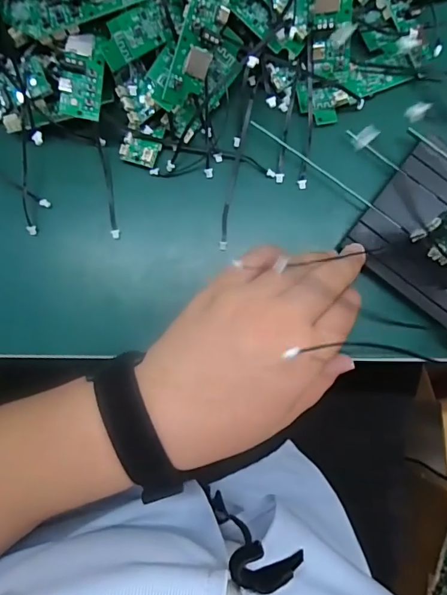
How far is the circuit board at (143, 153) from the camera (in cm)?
28.2
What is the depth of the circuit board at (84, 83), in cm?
25.7
